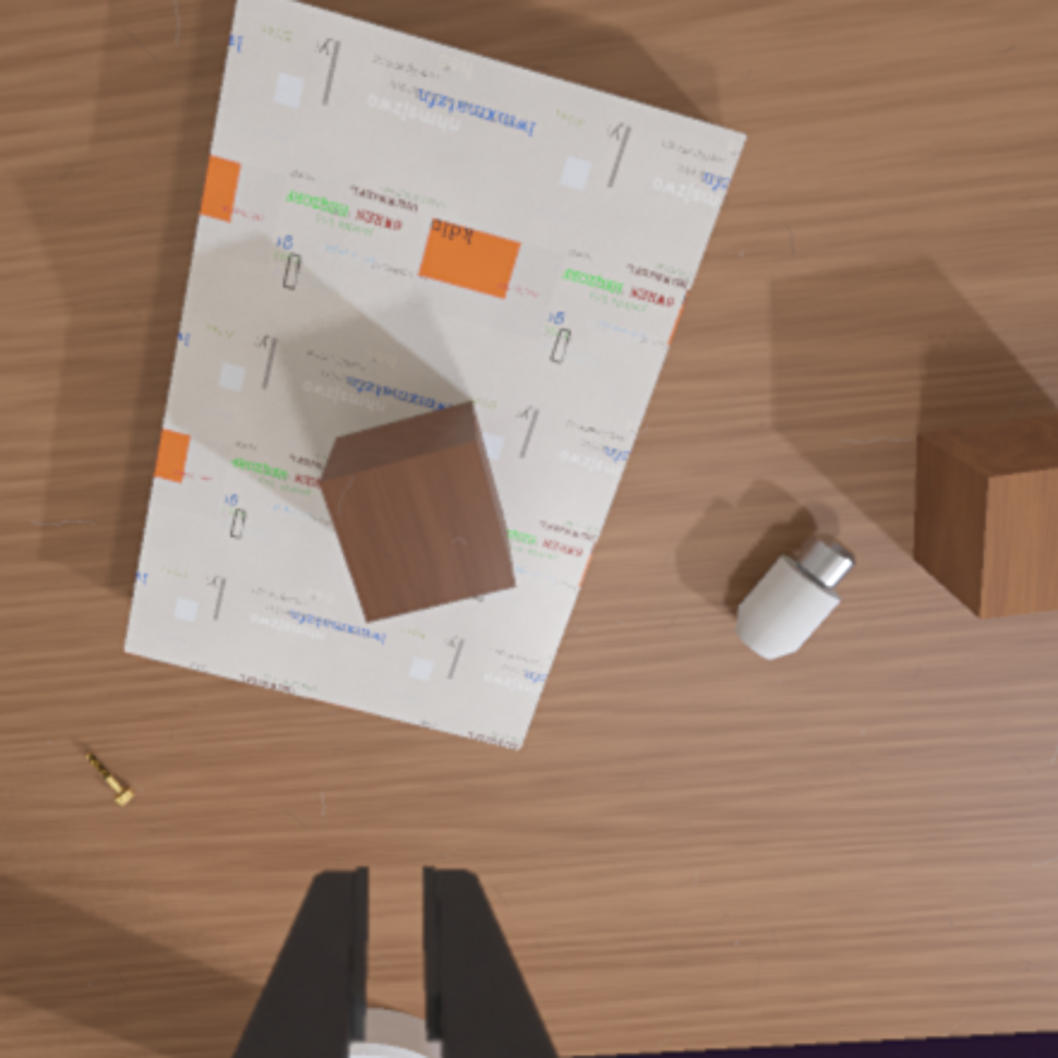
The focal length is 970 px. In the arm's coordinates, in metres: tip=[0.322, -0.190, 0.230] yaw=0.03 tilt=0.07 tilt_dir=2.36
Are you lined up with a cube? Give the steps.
Cube: pixel (418, 514)
Where the gripper would land: (425, 475)
Offset right in the picture ≈ -0.002 m
Offset up in the picture ≈ -0.011 m
Picture right, in the arm's axes = (cos(yaw), sin(yaw)) = (cos(0.03), sin(0.03)) = (1.000, 0.030)
Picture up, in the arm's axes = (-sin(yaw), cos(yaw)) = (-0.030, 1.000)
Move = offset right × picture right + offset up × picture up = -0.002 × (1.000, 0.030) + (-0.011) × (-0.030, 1.000) = (-0.002, -0.011) m
Target = tip + move = (0.322, -0.190) + (-0.002, -0.011) = (0.320, -0.201) m
Length of the move = √((-0.002)² + (-0.011)²) = 0.011 m
Lined up (within 0.02 m)? 0.011 < 0.02, so yes
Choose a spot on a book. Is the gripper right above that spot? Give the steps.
Book: pixel (394, 305)
Where the gripper would land: (425, 475)
Offset right in the picture ≈ -0.011 m
Offset up in the picture ≈ 0.036 m
Picture right, in the arm's axes = (cos(yaw), sin(yaw)) = (cos(0.03), sin(0.03)) = (1.000, 0.030)
Picture up, in the arm's axes = (-sin(yaw), cos(yaw)) = (-0.030, 1.000)
Move = offset right × picture right + offset up × picture up = -0.011 × (1.000, 0.030) + 0.036 × (-0.030, 1.000) = (-0.012, 0.036) m
Target = tip + move = (0.322, -0.190) + (-0.012, 0.036) = (0.310, -0.154) m
Length of the move = √((-0.012)² + 0.036²) = 0.038 m
Lined up (within 0.02 m)? 0.038 ≥ 0.02, so no
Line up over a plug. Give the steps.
Plug: pixel (795, 598)
Where the gripper would land: (425, 475)
Offset right in the picture ≈ 0.115 m
Offset up in the picture ≈ -0.053 m
Picture right, in the arm's axes = (cos(yaw), sin(yaw)) = (cos(0.03), sin(0.03)) = (1.000, 0.030)
Picture up, in the arm's axes = (-sin(yaw), cos(yaw)) = (-0.030, 1.000)
Move = offset right × picture right + offset up × picture up = 0.115 × (1.000, 0.030) + (-0.053) × (-0.030, 1.000) = (0.117, -0.050) m
Target = tip + move = (0.322, -0.190) + (0.117, -0.050) = (0.439, -0.240) m
Length of the move = √(0.117² + (-0.050)²) = 0.127 m
Lined up already (within 0.02 m)? 0.127 ≥ 0.02, so no
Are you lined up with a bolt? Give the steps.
Bolt: pixel (111, 780)
Where the gripper would land: (425, 475)
Offset right in the picture ≈ -0.117 m
Offset up in the picture ≈ -0.142 m
Picture right, in the arm's axes = (cos(yaw), sin(yaw)) = (cos(0.03), sin(0.03)) = (1.000, 0.030)
Picture up, in the arm's axes = (-sin(yaw), cos(yaw)) = (-0.030, 1.000)
Move = offset right × picture right + offset up × picture up = -0.117 × (1.000, 0.030) + (-0.142) × (-0.030, 1.000) = (-0.113, -0.146) m
Target = tip + move = (0.322, -0.190) + (-0.113, -0.146) = (0.209, -0.336) m
Length of the move = √((-0.113)² + (-0.146)²) = 0.185 m
Lined up (within 0.02 m)? 0.185 ≥ 0.02, so no
